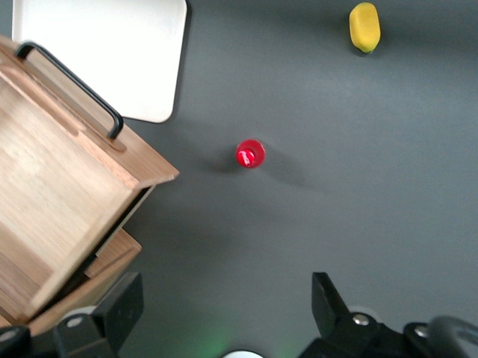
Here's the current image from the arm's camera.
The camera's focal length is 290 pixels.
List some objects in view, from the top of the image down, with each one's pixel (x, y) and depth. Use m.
- yellow lemon: [364, 27]; 0.521 m
- white tray: [128, 51]; 0.614 m
- red cup: [251, 153]; 0.434 m
- wooden drawer box: [72, 175]; 0.443 m
- wooden drawer box: [116, 254]; 0.597 m

